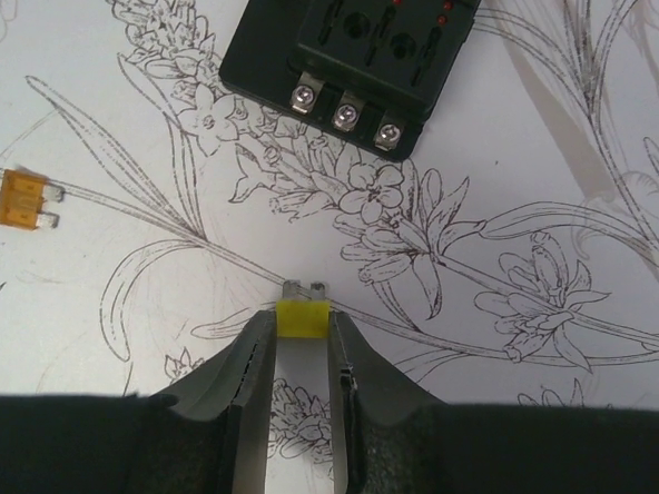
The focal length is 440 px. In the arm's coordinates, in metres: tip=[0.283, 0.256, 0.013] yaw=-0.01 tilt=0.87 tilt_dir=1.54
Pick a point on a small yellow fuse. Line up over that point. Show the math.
Small yellow fuse: pixel (304, 317)
Going straight down, the gripper lands at: (289, 322)
Error right in the image ≈ 0.005 m
Error up in the image ≈ 0.002 m
Image right, in the arm's axes = (cos(yaw), sin(yaw)) = (cos(-0.01), sin(-0.01)) = (1.000, -0.010)
Image up, in the arm's axes = (-sin(yaw), cos(yaw)) = (0.010, 1.000)
Move = error right × image right + error up × image up = 0.005 × (1.000, -0.010) + 0.002 × (0.010, 1.000) = (0.005, 0.002) m
Target = tip + move = (0.283, 0.256) + (0.005, 0.002) = (0.288, 0.258) m
Length of the move = √(0.005² + 0.002²) = 0.005 m
Lined up before the move (within 0.02 m)? 0.005 < 0.02, so yes
